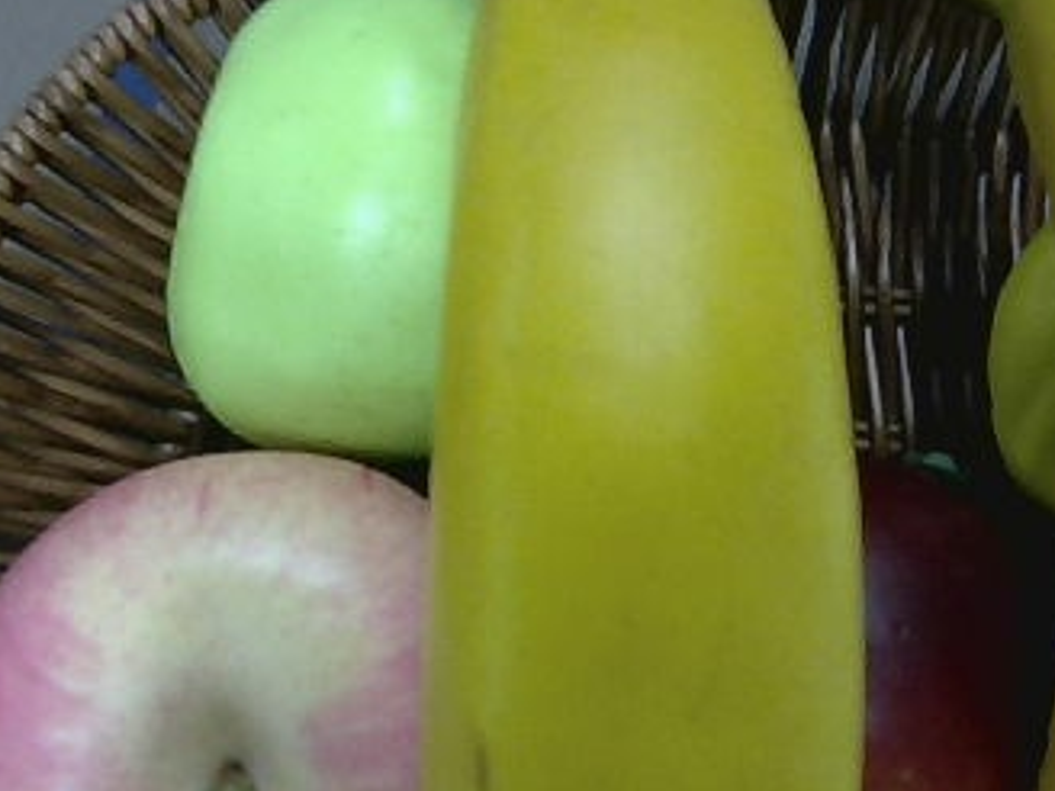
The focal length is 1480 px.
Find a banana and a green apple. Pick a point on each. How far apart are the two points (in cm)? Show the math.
Banana: pixel (648, 612), depth ≈ 12.7 cm
Green apple: pixel (310, 245), depth ≈ 20.5 cm
Offset in the image plane ≈ 4.9 cm
Depth offset = 20.5 − 12.7 = 7.8 cm
Total distance = √(offset in the image plane² + depth offset²) = √(4.9² + 7.8²) = 9.2 cm
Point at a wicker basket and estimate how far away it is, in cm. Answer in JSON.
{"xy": [24, 387], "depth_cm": 24.2}
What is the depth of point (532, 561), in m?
0.13
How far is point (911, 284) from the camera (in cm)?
26.3
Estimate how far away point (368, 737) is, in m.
0.18
